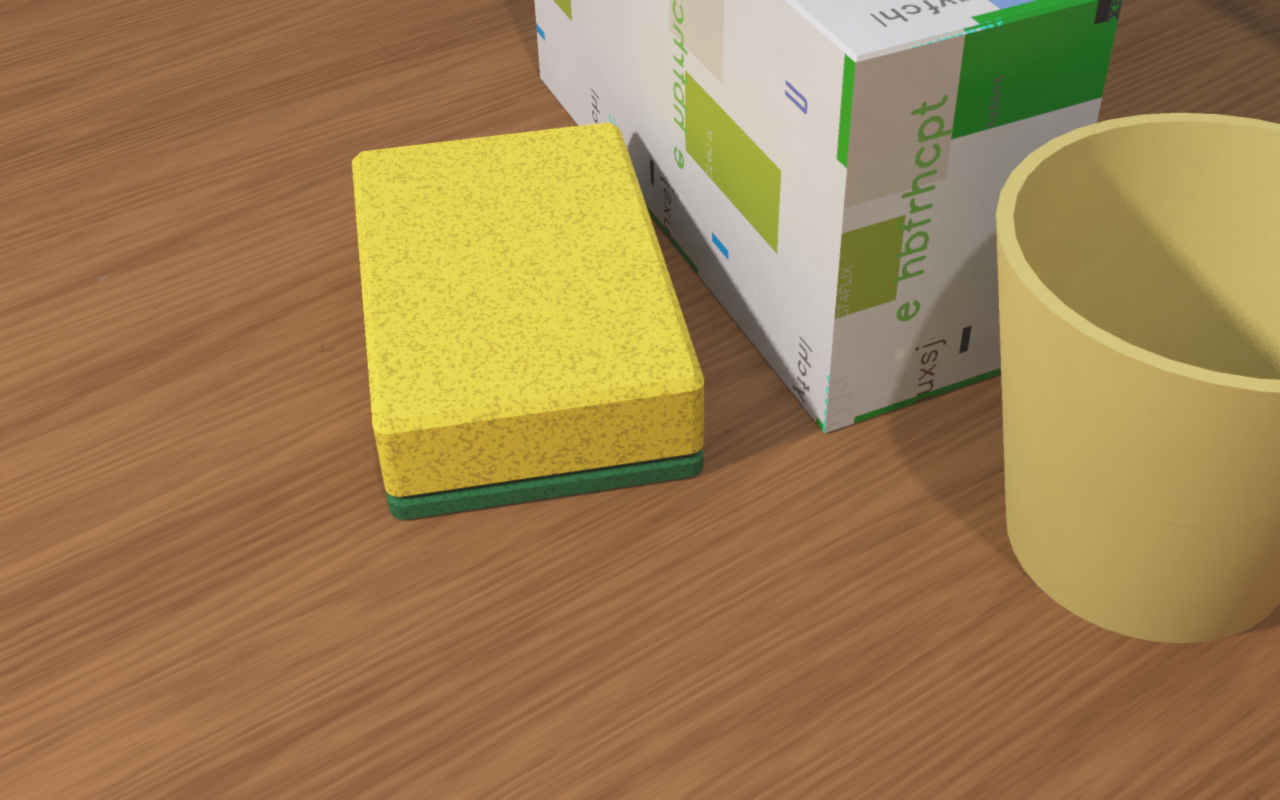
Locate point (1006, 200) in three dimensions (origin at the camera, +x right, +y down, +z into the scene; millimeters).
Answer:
(66, -36, 270)

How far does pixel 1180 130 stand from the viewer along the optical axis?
0.949 ft

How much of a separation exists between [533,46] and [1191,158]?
23.7cm

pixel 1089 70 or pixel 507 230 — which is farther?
pixel 507 230

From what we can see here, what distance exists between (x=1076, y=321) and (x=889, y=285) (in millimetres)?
73

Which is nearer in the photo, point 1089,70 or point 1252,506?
point 1252,506

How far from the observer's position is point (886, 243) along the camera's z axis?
1.000 feet

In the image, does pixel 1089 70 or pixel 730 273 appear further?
pixel 730 273

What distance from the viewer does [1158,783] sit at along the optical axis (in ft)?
0.873

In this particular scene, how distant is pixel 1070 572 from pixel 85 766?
0.188m

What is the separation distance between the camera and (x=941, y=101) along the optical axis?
28.7 centimetres

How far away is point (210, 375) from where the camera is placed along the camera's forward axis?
35.5 cm

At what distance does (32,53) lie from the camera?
474 mm

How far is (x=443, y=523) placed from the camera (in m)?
0.317

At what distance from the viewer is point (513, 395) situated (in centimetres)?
30.5

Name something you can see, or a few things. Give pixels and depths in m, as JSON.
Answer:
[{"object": "sponge", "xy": [520, 323], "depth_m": 0.323}]

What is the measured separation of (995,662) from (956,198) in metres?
0.094

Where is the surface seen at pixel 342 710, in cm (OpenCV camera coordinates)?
(-5.6, 5.9, 28.2)
